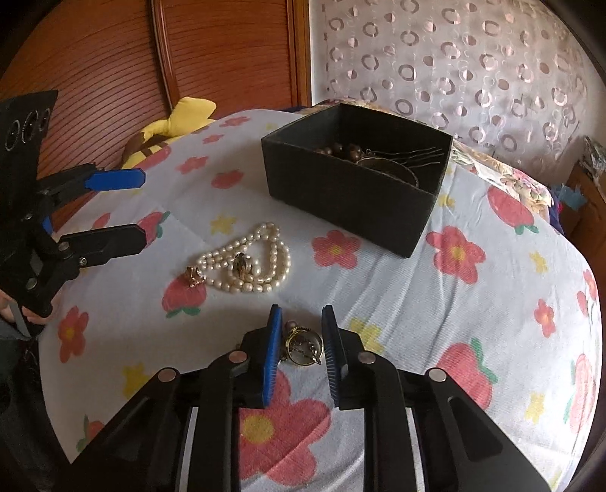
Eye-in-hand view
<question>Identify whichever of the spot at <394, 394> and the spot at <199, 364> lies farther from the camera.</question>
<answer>The spot at <199, 364></answer>
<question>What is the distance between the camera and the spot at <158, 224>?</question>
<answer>19.0 cm</answer>
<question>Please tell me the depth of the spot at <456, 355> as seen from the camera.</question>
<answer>10.6 cm</answer>
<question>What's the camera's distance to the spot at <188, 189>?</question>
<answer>22.3 cm</answer>
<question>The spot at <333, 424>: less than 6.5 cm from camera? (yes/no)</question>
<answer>No</answer>
